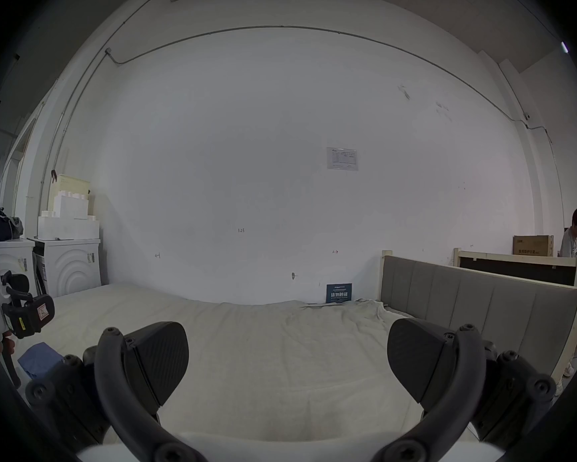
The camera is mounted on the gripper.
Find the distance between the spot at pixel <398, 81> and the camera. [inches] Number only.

49.7

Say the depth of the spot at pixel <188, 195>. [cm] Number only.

117.7

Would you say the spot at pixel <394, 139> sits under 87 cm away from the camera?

no

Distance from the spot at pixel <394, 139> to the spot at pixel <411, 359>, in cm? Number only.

161.9

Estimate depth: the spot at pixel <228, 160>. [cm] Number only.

119.2

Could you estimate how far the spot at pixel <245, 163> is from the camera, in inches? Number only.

47.1

